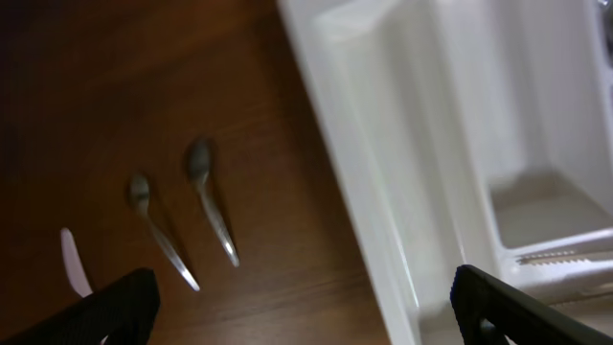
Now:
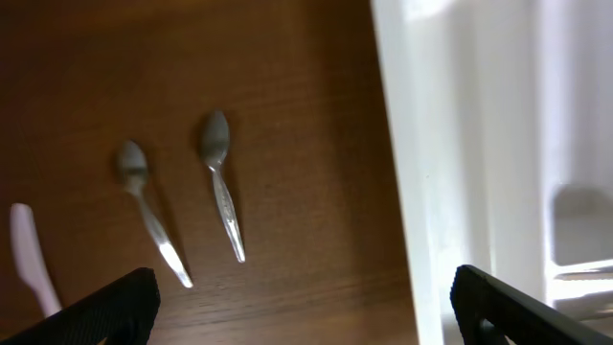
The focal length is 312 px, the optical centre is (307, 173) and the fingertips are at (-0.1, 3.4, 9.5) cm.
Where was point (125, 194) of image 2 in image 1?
[138, 216]
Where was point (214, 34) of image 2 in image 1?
[188, 79]
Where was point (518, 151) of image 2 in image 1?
[452, 148]
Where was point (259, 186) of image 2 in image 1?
[242, 200]
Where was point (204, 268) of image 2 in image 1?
[207, 273]
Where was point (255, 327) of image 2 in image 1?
[257, 323]
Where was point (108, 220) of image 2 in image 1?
[128, 239]
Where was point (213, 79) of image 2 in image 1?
[192, 114]
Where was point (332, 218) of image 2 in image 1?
[307, 223]
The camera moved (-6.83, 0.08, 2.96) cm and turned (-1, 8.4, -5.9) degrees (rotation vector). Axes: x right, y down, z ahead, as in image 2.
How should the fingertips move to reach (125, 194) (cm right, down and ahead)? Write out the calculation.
Match in image 1: (138, 216)
Lens distortion: small
Without the rotation = (138, 216) rotated by (1, -8.4, 5.9) degrees = (70, 193)
Parallax in x = 70 - 125 = -55 px
Pixels from centre = 70 - 307 = -237 px
Depth = (focal length · move right - pixels from centre · move ahead) / parallax = (312 · (-6.83) - (-237) · 2.96) / (-55) = (-2130.96 - (-701.52)) / (-55) = -1429.44 / (-55) = 26.0 cm
Right of the camera = (x - centre x) · depth / focal length = (125 - 307) · 26.0 / 312 = -15.2 cm
Down from the camera = (y - centre y) · depth / focal length = (194 - 173) · 26.0 / 312 = 1.8 cm
Offset = (right, down, depth) - fingertips = (-15.2, 1.8, 26.0) - (-0.1, 3.4, 9.5) = (-15.1, -1.6, 16.5) cm
Would closing now pinch that exact spot? no
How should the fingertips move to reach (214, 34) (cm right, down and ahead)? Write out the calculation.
Match in image 1: (188, 79)
Lens distortion: small
Without the rotation = (188, 79) rotated by (1, -8.4, 5.9) degrees = (143, 51)
Parallax in x = 143 - 214 = -71 px
Pixels from centre = 143 - 307 = -164 px
Depth = (focal length · move right - pixels from centre · move ahead) / parallax = (312 · (-6.83) - (-164) · 2.96) / (-71) = (-2130.96 - (-485.44)) / (-71) = -1645.52 / (-71) = 23.2 cm
Right of the camera = (x - centre x) · depth / focal length = (214 - 307) · 23.2 / 312 = -6.9 cm
Down from the camera = (y - centre y) · depth / focal length = (34 - 173) · 23.2 / 312 = -10.3 cm
Offset = (right, down, depth) - fingertips = (-6.9, -10.3, 23.2) - (-0.1, 3.4, 9.5) = (-6.8, -13.7, 13.7) cm
Would closing now pinch that exact spot? no
